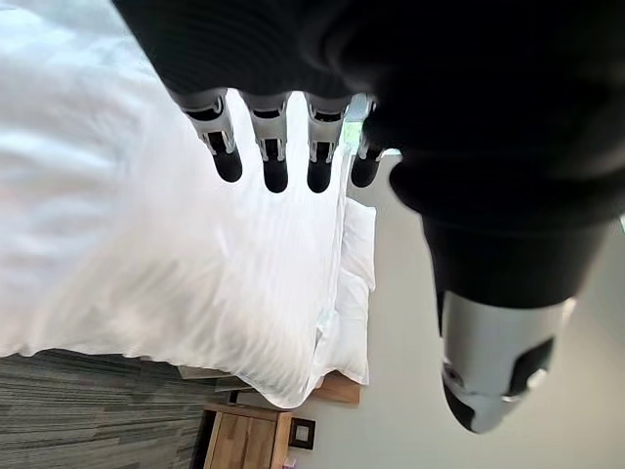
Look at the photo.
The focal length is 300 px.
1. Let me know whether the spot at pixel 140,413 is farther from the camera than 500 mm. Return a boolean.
true
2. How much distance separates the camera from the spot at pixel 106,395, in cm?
The depth is 89.5 cm.
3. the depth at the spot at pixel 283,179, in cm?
Roughly 17.7 cm from the viewpoint.
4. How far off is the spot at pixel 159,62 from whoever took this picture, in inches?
Looks like 3.2 in.
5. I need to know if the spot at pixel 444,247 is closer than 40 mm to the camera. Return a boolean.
false
